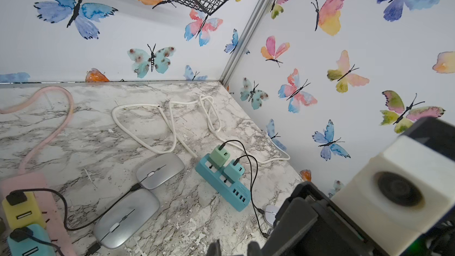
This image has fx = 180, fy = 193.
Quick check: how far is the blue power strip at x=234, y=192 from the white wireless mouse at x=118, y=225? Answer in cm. Just about 25.3cm.
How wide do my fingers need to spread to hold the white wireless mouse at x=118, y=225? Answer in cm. Around 5.8cm, I'd say.
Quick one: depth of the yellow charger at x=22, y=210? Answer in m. Approximately 0.216m.
